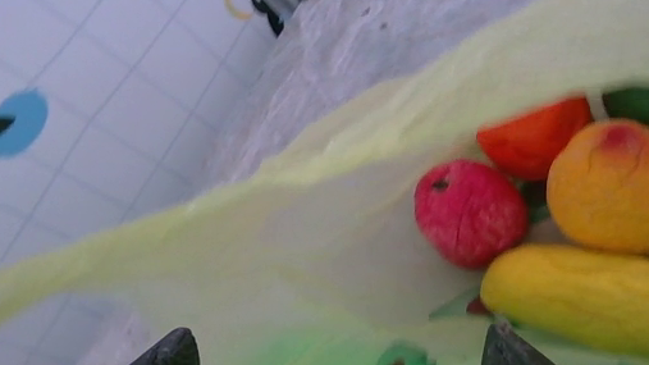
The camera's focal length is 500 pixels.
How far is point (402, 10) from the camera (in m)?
0.557
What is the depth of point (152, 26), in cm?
65.2
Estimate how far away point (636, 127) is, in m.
0.251
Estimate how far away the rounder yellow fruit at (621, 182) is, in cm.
25.6
